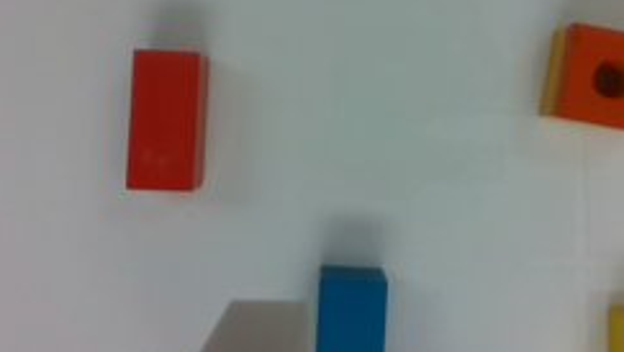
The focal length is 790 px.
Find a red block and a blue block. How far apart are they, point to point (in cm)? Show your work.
Red block: at (168, 119), depth ≈ 33.4 cm
Blue block: at (353, 343), depth ≈ 33.4 cm
Gap across the image ≈ 12.3 cm
Depth gap = 33.4 − 33.4 = 0.0 cm
Total distance = √(gap across the image² + depth gap²) = √(12.3² + 0.0²) = 12.3 cm
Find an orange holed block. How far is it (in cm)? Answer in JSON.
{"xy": [604, 78], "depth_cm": 34.5}
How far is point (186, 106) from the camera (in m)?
0.33
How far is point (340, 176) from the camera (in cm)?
36.1
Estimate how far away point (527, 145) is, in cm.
36.0
